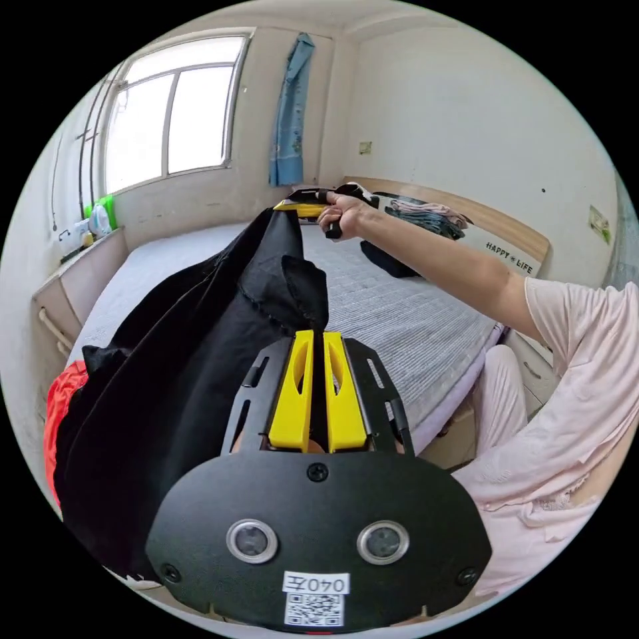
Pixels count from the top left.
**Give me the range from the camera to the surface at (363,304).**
71.8 cm

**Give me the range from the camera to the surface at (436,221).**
75.8 cm

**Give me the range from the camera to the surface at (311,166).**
165.3 cm

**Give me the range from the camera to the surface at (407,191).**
133.0 cm

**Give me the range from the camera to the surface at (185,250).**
106.8 cm

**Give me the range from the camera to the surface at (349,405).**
7.4 cm

